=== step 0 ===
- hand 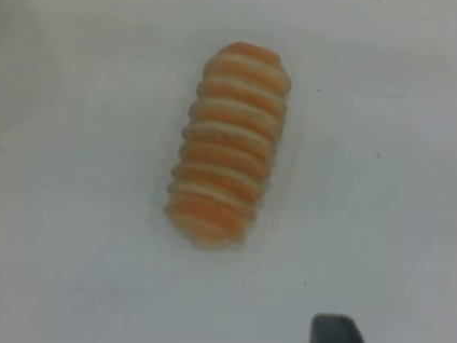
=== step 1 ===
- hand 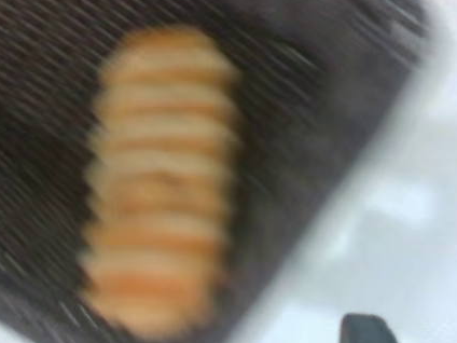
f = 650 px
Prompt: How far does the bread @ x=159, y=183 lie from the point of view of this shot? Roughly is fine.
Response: 274 mm

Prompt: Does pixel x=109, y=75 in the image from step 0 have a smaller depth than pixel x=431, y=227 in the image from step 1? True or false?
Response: False

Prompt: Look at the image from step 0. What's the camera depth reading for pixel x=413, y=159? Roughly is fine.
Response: 464 mm

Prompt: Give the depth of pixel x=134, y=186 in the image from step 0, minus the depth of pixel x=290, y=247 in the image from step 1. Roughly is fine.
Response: 192 mm

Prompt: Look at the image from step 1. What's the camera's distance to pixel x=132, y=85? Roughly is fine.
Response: 299 mm

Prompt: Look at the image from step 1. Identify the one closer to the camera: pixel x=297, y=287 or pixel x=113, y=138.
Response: Pixel x=113, y=138

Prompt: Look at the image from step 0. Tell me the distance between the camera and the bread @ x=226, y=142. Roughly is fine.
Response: 427 mm

